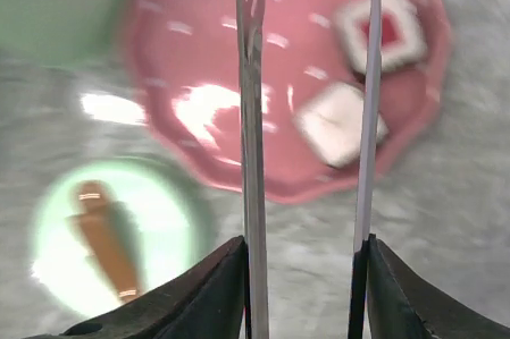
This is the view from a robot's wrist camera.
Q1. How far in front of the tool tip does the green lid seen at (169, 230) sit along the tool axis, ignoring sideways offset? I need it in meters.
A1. 0.07

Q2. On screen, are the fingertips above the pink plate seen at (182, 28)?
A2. no

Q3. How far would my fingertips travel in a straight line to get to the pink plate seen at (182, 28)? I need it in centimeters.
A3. 20

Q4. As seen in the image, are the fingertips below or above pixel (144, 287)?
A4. above

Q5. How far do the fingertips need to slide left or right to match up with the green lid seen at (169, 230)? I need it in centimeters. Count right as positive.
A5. -9

